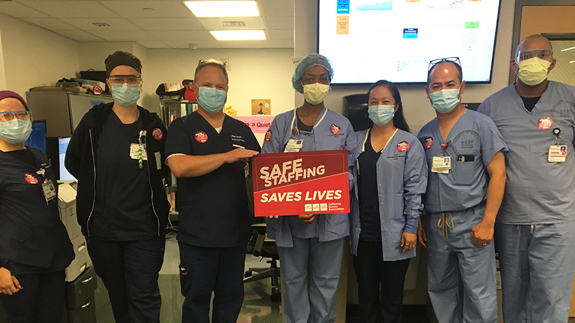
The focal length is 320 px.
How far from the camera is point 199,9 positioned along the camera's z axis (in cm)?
430

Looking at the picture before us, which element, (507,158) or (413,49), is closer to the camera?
(507,158)

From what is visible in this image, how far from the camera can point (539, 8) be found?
2.41 m

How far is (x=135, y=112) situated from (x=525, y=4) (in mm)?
2847

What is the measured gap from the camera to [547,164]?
174 centimetres

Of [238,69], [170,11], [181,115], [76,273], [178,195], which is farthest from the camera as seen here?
[238,69]

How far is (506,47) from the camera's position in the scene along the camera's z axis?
2465 millimetres

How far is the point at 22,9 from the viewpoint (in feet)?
13.8

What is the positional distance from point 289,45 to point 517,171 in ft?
18.1

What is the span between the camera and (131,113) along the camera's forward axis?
1.72 meters

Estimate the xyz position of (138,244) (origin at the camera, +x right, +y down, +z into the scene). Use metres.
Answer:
(-0.78, 0.44, 1.68)

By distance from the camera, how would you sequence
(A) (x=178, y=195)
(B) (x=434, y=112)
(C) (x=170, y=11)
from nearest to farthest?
(A) (x=178, y=195) → (B) (x=434, y=112) → (C) (x=170, y=11)

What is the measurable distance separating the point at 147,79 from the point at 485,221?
664 centimetres

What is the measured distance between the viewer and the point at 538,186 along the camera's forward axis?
5.73 ft

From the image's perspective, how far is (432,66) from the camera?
1847mm

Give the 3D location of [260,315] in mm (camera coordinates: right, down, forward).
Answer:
(-217, 1230, 2572)

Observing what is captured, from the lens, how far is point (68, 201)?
204cm

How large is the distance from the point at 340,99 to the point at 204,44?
187 inches

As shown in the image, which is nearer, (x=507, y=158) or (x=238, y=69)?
(x=507, y=158)

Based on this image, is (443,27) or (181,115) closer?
(443,27)

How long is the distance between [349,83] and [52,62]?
5.32 meters

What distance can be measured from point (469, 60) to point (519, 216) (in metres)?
1.27

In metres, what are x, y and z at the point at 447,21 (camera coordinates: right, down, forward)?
(1.18, -1.04, 2.38)
